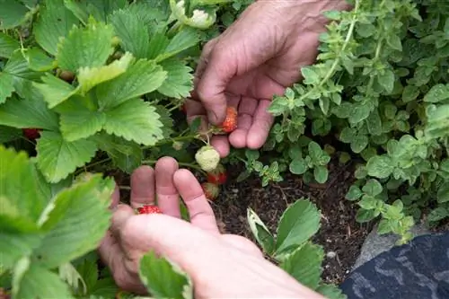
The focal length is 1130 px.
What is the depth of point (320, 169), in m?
1.319
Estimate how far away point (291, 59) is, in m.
1.289
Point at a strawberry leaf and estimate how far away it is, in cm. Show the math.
Pixel: (75, 221)
Edge pixels: (43, 266), (106, 179)
Size in pixels = sqrt((106 - 43)^2 + (266 - 179)^2) = 107 px
Actual size: about 8.5 cm
Distance = focal length * actual size / size in pixels = 1130 * 8.5 / 107 = 89.8 cm
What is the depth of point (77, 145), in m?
1.045
